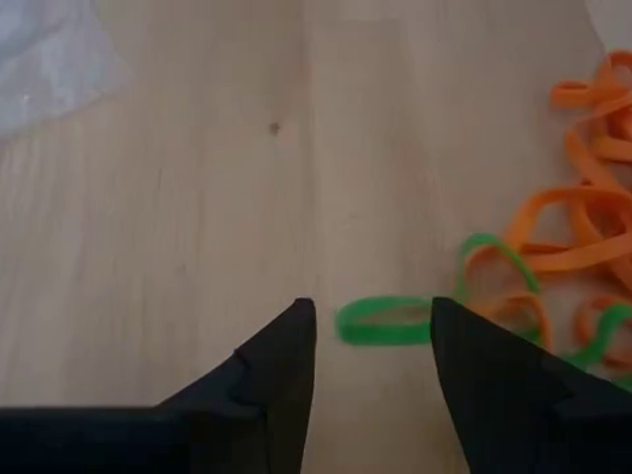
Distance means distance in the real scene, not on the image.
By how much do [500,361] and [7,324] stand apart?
0.165 metres

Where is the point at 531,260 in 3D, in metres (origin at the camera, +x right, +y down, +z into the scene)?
(0.071, 0.007, 0.135)

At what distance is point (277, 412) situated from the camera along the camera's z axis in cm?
6.5

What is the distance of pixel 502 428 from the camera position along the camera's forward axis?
6.9cm

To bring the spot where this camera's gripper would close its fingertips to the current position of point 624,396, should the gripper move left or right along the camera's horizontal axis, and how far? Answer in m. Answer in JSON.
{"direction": "right", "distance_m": 0.027}

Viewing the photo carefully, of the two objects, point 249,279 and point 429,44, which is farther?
point 429,44

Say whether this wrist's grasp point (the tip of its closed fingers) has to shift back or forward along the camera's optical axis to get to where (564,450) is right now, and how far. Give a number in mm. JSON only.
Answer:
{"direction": "back", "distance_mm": 55}

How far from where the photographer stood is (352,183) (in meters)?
0.164

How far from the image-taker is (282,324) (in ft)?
0.286

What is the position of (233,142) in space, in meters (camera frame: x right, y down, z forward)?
(-0.034, -0.039, 0.178)

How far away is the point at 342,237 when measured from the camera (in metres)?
0.155

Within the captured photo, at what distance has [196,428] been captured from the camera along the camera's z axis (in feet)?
0.120

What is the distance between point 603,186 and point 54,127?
0.714ft

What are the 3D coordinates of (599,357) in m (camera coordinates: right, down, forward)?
(0.087, 0.037, 0.125)

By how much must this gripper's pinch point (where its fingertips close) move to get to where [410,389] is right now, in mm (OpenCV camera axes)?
(13, 28, 24)

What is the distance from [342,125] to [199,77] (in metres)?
0.071

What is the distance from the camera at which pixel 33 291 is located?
0.160m

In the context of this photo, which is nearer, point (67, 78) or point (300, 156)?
point (300, 156)

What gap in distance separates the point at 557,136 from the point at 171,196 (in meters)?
0.153

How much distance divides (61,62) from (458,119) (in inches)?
7.26

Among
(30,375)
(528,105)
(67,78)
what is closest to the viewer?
(30,375)

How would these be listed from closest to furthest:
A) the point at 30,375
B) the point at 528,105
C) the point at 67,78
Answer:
the point at 30,375
the point at 528,105
the point at 67,78

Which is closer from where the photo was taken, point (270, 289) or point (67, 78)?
point (270, 289)

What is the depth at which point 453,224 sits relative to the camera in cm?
15.3

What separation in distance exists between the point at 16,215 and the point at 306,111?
12.3 cm

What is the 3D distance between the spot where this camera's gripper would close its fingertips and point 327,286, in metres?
0.042

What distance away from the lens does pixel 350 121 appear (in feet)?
0.577
